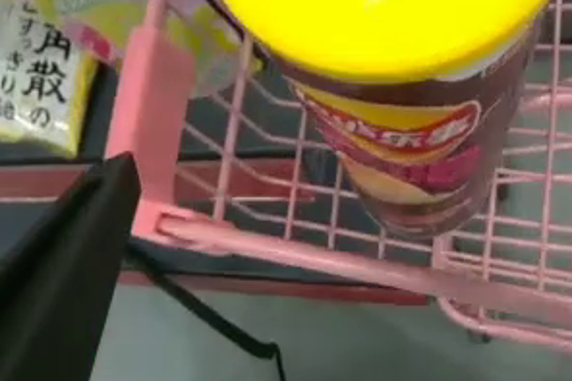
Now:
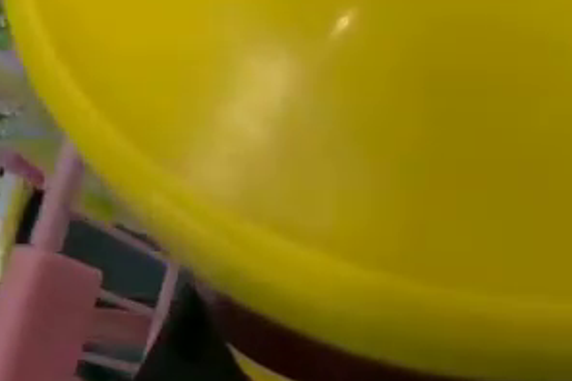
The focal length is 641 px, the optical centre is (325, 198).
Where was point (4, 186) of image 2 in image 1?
[71, 67]
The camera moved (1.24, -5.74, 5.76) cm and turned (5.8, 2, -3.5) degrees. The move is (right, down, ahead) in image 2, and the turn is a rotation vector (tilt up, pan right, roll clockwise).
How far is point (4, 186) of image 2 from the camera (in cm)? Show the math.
Match in image 1: (71, 67)
Lens distortion: small
With the camera's turn undone = (71, 67) rotated by (-5.8, -2, 3.5) degrees = (56, 116)
Parallax in y = 116 - 186 = -70 px
Pixels from centre = 116 - 198 = -82 px
Depth = (focal length × move down - pixels from centre × move ahead) / parallax = (641 × (-5.74) - (-82) × 5.76) / (-70) = (-3679.34 - (-472.32)) / (-70) = -3207.02 / (-70) = 45.8 cm
